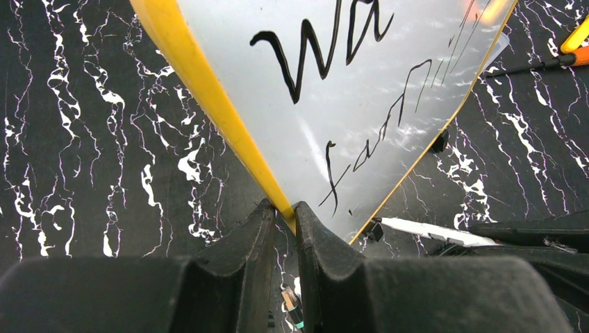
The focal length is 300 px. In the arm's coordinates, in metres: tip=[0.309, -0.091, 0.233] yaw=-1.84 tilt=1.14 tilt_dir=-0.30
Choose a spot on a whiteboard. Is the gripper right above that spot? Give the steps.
Whiteboard: at (344, 74)
Going straight down, the gripper lands at: (284, 205)
Gap right in the picture: about 0.018 m
Gap up in the picture: about 0.039 m
Picture right, in the arm's axes = (cos(yaw), sin(yaw)) = (cos(-1.84), sin(-1.84)) = (-0.266, -0.964)
Picture up, in the arm's axes = (-sin(yaw), cos(yaw)) = (0.964, -0.266)
Move = gap right * picture right + gap up * picture up = 0.018 * (-0.266, -0.964) + 0.039 * (0.964, -0.266) = (0.033, -0.028) m
New position = tip + move = (0.309, -0.091) + (0.033, -0.028) = (0.342, -0.119) m
Length of the move = sqrt(0.033^2 + (-0.028)^2) = 0.043 m
Lined up (within 0.02 m)? 0.043 >= 0.02, so no
